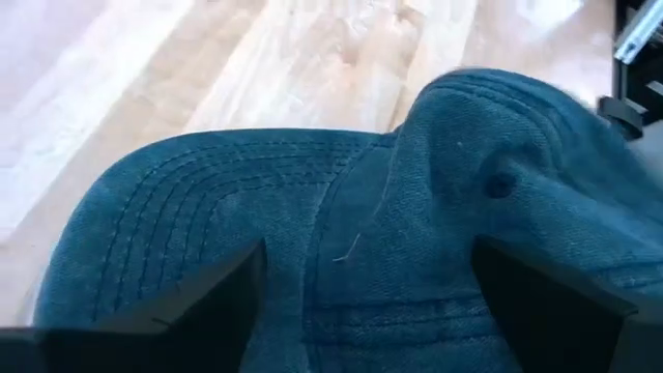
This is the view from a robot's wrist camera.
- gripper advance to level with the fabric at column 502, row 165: 13 millimetres
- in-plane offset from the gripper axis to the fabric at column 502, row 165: Right by 47 millimetres / up by 24 millimetres
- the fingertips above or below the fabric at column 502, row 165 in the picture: Below
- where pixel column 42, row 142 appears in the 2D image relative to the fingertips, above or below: Above
